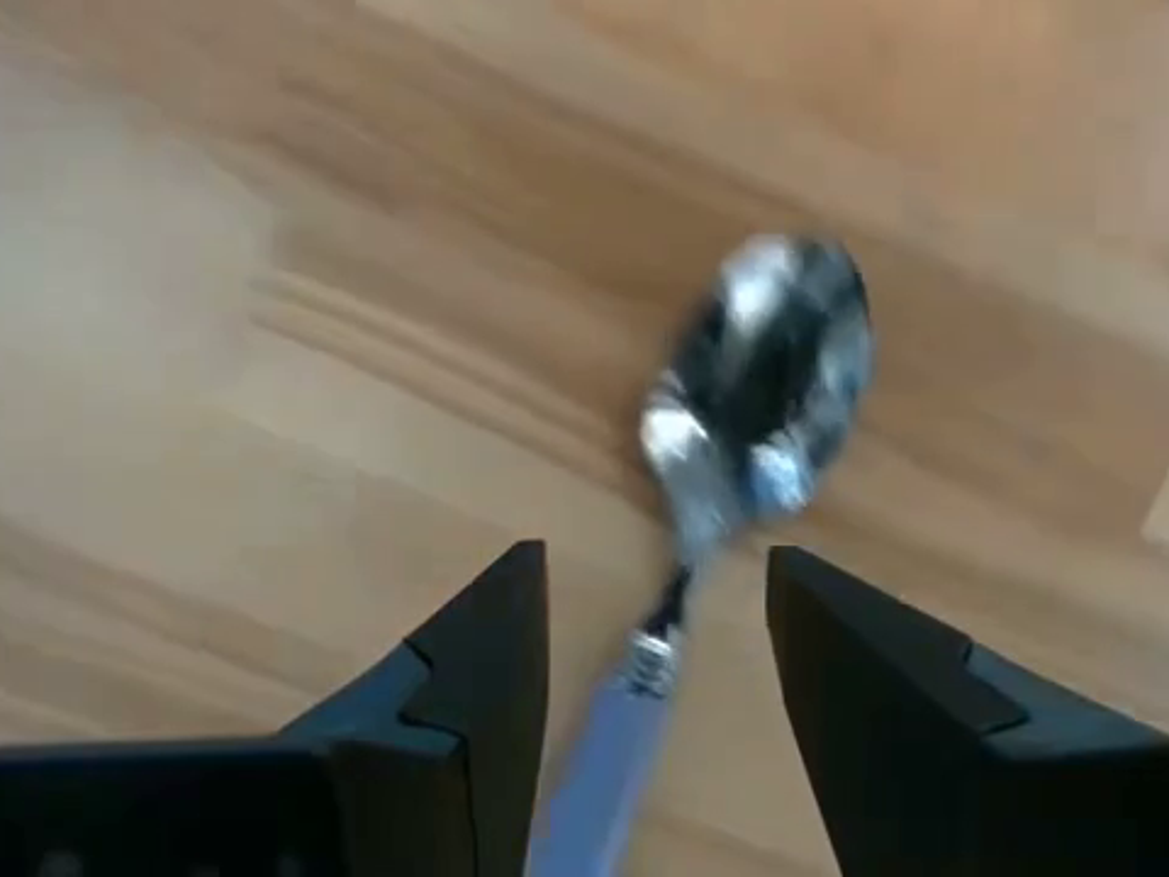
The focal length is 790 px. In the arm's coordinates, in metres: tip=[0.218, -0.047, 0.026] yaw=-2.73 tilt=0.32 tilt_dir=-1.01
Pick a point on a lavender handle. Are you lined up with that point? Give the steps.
Lavender handle: pixel (602, 771)
Spot straight below the gripper: (667, 529)
Gap right in the image ≈ -0.012 m
Gap up in the image ≈ -0.045 m
Image right, in the arm's axes = (cos(yaw), sin(yaw)) = (cos(-2.73), sin(-2.73)) = (-0.916, -0.400)
Image up, in the arm's axes = (-sin(yaw), cos(yaw)) = (0.400, -0.916)
Move = gap right * image right + gap up * image up = -0.012 * (-0.916, -0.400) + (-0.045) * (0.400, -0.916) = (-0.007, 0.046) m
Target = tip + move = (0.218, -0.047) + (-0.007, 0.046) = (0.211, -0.001) m
Distance to move = sqrt((-0.007)^2 + 0.046^2) = 0.047 m
Lined up (within 0.02 m)? 0.047 >= 0.02, so no
